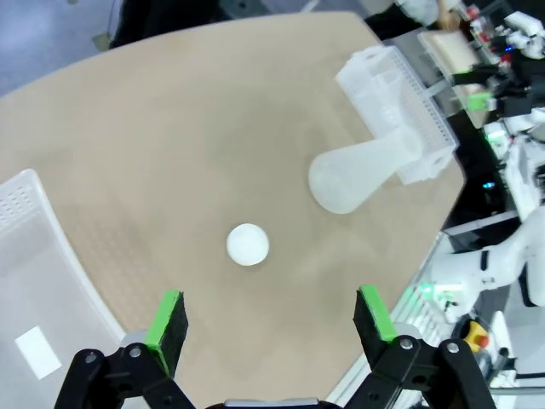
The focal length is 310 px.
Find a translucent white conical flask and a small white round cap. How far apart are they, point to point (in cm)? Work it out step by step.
Translucent white conical flask: at (362, 170), depth ≈ 41.7 cm
Small white round cap: at (247, 243), depth ≈ 38.4 cm
Offset in the image plane ≈ 18.5 cm
Depth offset = 41.7 - 38.4 = 3.3 cm
Total distance = √(offset in the image plane² + depth offset²) = √(18.5² + 3.3²) = 18.8 cm
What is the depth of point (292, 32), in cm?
57.2
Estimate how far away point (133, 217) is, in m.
0.329
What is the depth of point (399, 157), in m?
0.357
